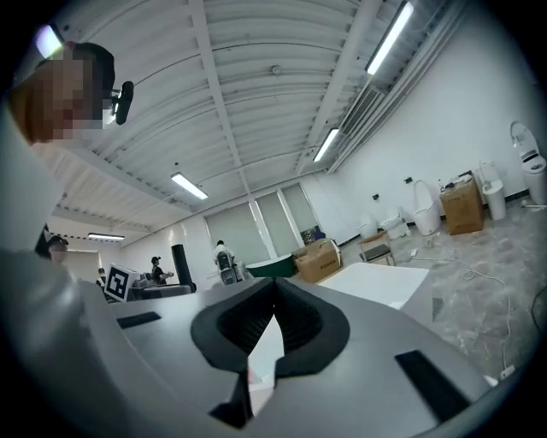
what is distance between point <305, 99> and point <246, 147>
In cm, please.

My estimate is 138.9 cm.

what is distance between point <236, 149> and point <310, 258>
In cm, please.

My estimate is 249.3 cm.

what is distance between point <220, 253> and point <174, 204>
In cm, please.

My estimate is 175.9 cm.

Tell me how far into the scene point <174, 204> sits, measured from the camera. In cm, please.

Its depth is about 284.3 cm.

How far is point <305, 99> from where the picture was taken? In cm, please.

It's 169.7 cm away.

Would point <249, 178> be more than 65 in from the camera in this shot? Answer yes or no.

yes

